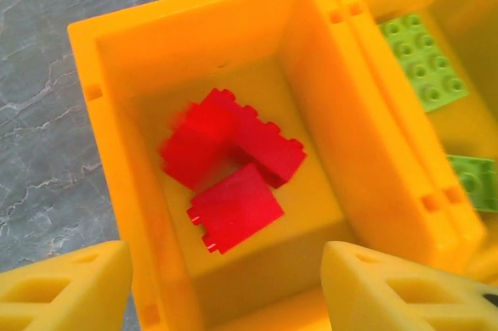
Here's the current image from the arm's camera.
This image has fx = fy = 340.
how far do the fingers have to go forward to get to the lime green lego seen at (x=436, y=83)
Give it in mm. Depth-wise, along the approach, the lime green lego seen at (x=436, y=83) lies in front of the fingers by 129 mm.
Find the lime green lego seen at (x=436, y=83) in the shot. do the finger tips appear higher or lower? The finger tips are lower in the shot.
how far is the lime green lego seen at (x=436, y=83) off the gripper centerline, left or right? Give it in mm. To be in line with the lime green lego seen at (x=436, y=83), the fingertips should slide 129 mm right.
